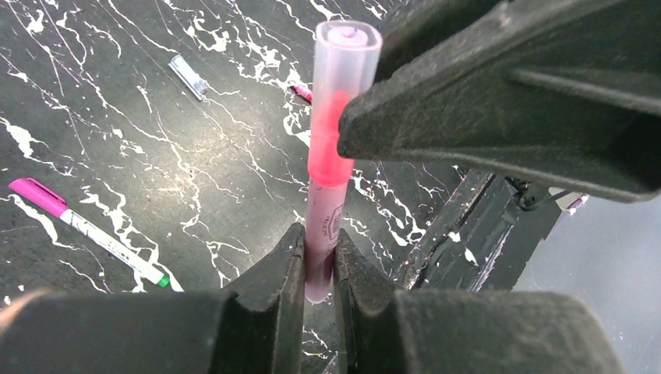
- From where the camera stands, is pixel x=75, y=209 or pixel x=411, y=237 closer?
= pixel x=75, y=209
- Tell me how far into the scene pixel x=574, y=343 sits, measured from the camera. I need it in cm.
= 3.1
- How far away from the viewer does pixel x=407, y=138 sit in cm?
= 7.2
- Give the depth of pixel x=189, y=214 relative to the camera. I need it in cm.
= 31.5
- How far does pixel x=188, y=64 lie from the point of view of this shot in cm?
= 33.1
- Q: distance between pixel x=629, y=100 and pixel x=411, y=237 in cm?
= 35.3
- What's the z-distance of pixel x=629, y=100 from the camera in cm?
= 6.5
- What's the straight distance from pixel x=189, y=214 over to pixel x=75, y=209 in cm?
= 9.1
